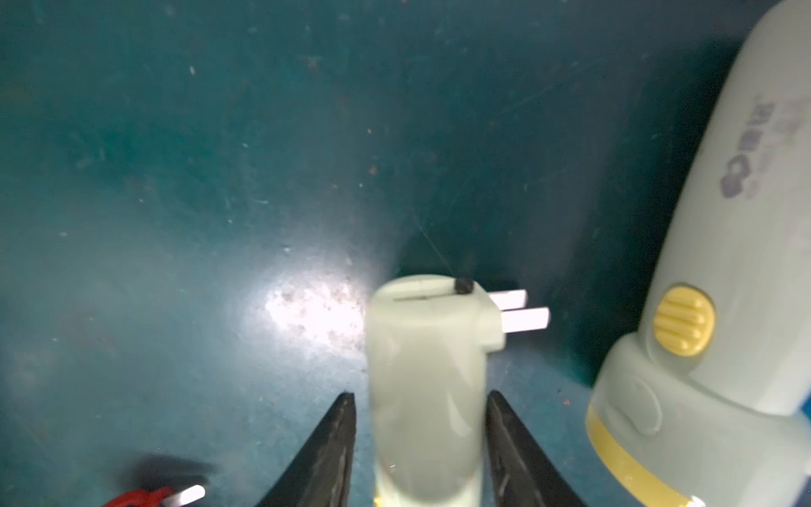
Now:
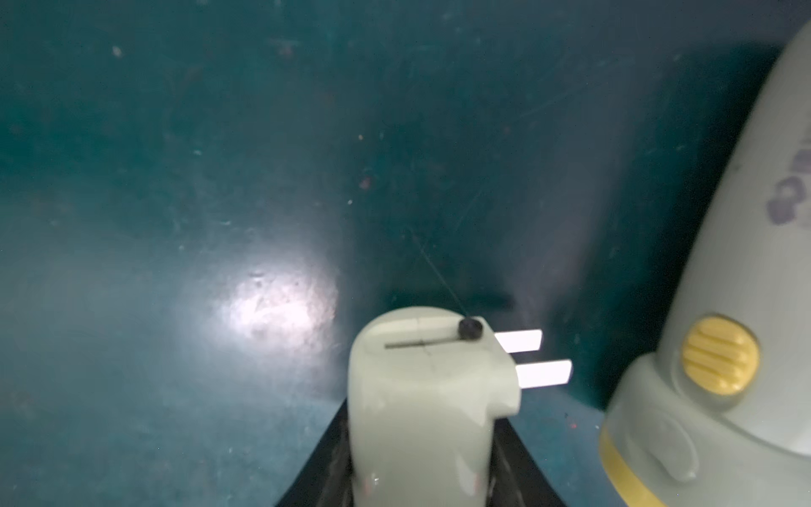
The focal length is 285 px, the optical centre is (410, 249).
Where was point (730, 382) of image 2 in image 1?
[691, 343]
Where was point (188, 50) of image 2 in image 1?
[241, 67]
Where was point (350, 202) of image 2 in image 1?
[361, 185]
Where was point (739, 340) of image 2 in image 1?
[698, 304]
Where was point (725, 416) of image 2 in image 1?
[690, 376]
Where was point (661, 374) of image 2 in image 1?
[639, 346]
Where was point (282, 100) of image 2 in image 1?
[309, 103]
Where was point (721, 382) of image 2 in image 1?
[683, 343]
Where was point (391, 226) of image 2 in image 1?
[395, 206]
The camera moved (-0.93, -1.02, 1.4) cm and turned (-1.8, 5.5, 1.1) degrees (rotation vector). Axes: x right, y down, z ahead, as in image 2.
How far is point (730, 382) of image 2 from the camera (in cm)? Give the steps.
In image 1: (691, 343)
Lens distortion: small
Corrected for the turn = (691, 343) rotated by (1.8, -5.5, -1.1) degrees = (641, 321)
Shift in x = 641 − 730 = -89 px
Pixels from centre = 641 − 410 = 231 px
Depth = (focal length × move right − pixels from centre × move ahead) / shift = (285 × (-0.93) − 231 × 1.4) / (-89) = (-265.05 − 323.4) / (-89) = -588.45 / (-89) = 6.6 cm
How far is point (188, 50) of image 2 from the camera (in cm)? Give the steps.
In image 1: (241, 67)
Lens distortion: small, but non-square pixels can throw off triangulation
Depth by eye ≈ 6.5 cm
